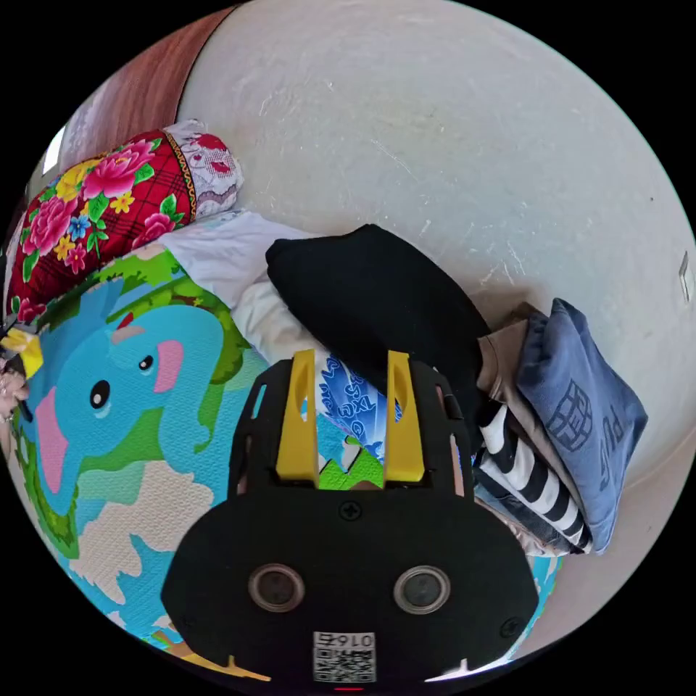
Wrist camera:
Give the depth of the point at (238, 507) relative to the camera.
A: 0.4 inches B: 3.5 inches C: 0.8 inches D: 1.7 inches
D: 1.7 inches
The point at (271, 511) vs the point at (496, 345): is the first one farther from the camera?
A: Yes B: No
B: No
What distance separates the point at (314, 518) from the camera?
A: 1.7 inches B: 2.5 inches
A: 1.7 inches
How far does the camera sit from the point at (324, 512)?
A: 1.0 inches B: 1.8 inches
B: 1.8 inches
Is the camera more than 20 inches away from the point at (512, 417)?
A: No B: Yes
A: No
